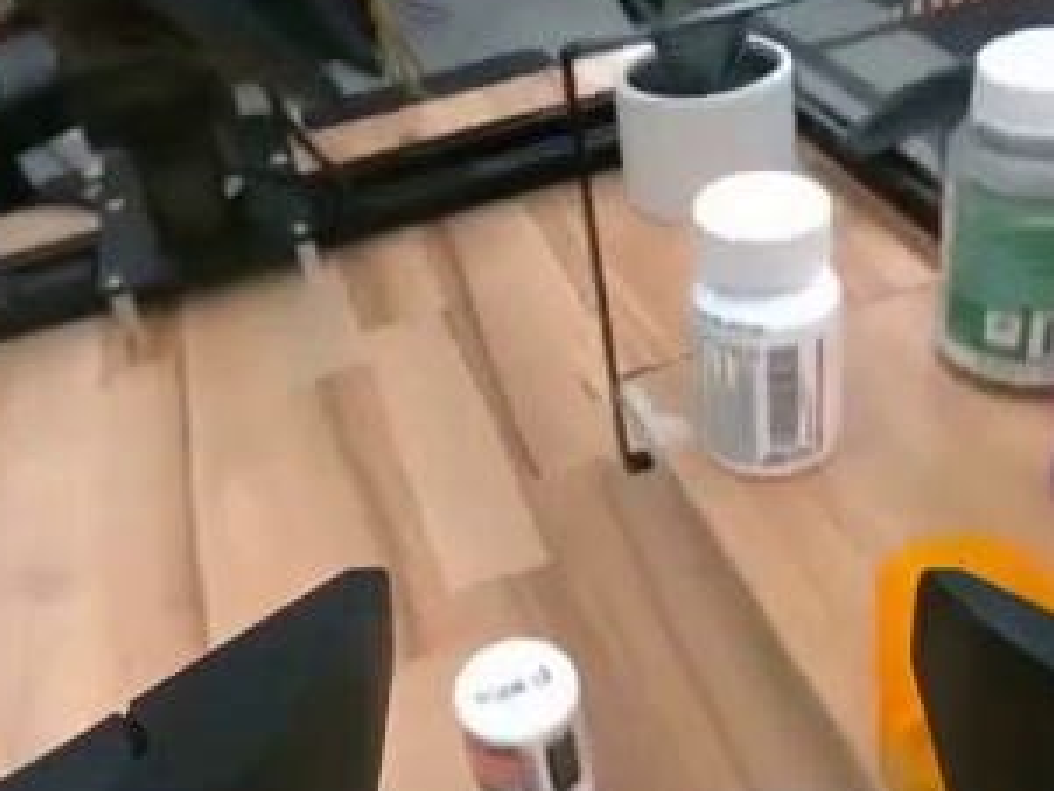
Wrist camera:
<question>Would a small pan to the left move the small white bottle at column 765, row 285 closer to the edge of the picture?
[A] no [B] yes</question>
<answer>B</answer>
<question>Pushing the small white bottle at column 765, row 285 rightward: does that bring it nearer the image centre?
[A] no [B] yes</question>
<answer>A</answer>
